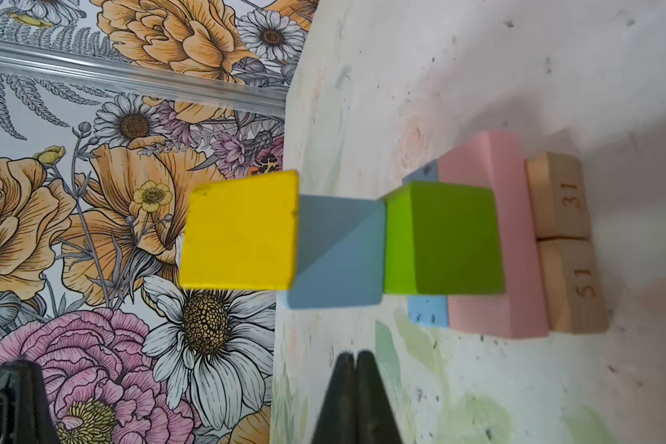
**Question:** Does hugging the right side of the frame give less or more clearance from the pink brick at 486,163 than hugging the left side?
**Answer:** Less

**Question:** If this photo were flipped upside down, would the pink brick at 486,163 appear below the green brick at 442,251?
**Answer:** Yes

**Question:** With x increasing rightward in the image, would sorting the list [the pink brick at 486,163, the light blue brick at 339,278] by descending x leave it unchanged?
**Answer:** Yes

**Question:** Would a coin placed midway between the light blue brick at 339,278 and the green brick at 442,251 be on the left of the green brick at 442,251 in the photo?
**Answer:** Yes

